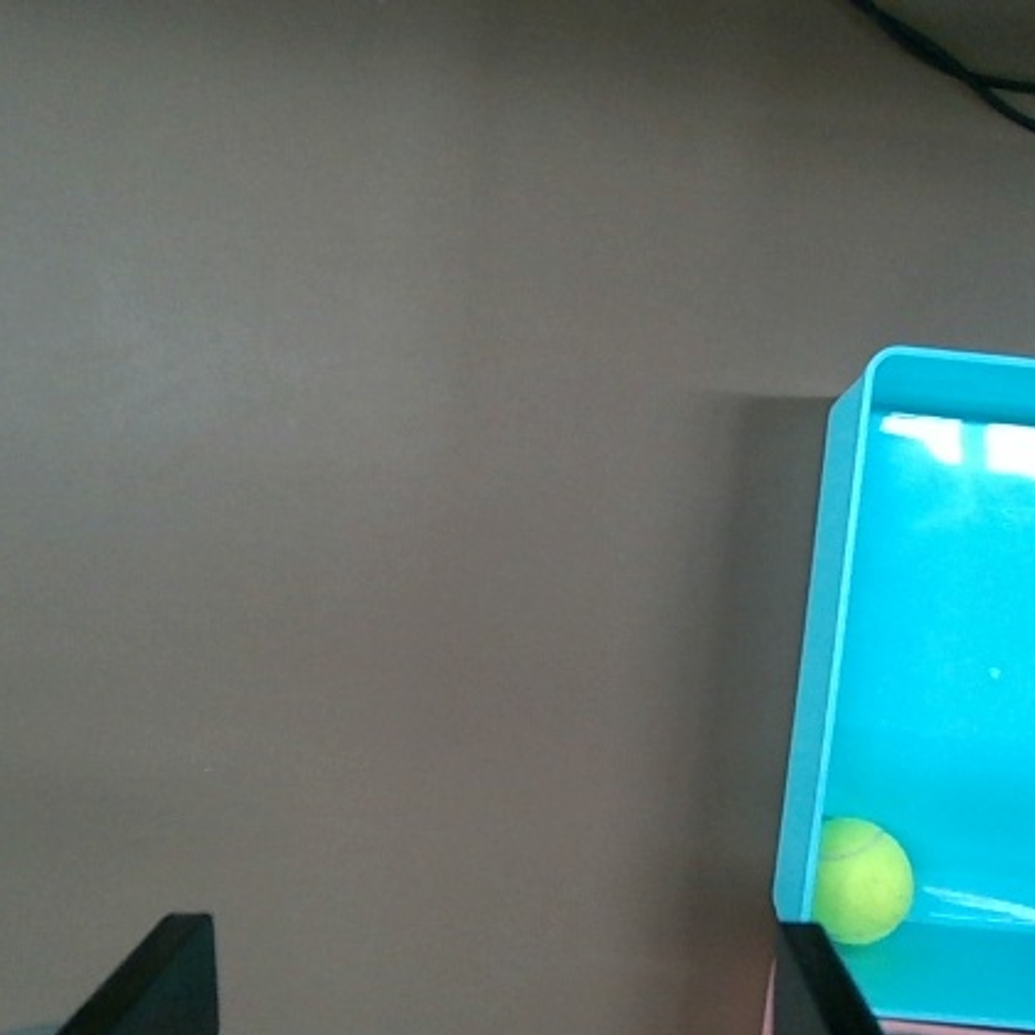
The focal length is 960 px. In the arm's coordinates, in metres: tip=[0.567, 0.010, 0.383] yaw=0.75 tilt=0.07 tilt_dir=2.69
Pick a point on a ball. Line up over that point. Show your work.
Ball: at (863, 868)
Where the gripper would land: (558, 666)
Gap right in the image ~ 0.161 m
Gap up in the image ~ -0.104 m
Image right, in the arm's axes = (cos(yaw), sin(yaw)) = (cos(0.75), sin(0.75)) = (0.732, 0.682)
Image up, in the arm's axes = (-sin(yaw), cos(yaw)) = (-0.682, 0.732)
Move = gap right * image right + gap up * image up = 0.161 * (0.732, 0.682) + (-0.104) * (-0.682, 0.732) = (0.189, 0.034) m
New position = tip + move = (0.567, 0.010) + (0.189, 0.034) = (0.756, 0.044) m
Distance to move = sqrt(0.189**2 + 0.034**2) = 0.192 m
Lined up before the move (within 0.02 m)? 0.192 >= 0.02, so no
